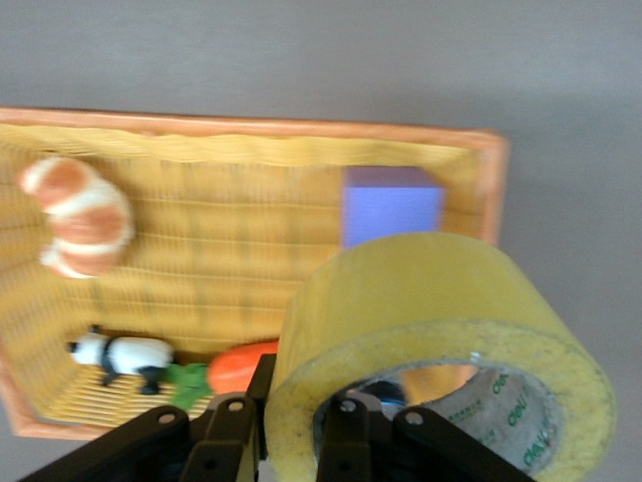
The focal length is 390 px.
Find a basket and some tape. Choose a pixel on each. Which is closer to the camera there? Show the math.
Basket: at (235, 198), depth ≈ 32.3 cm
Tape: at (415, 310), depth ≈ 10.9 cm
Depths: 10.9 < 32.3
Closer: tape
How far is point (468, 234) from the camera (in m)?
0.276
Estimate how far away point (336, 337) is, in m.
0.112
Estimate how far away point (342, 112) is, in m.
0.300
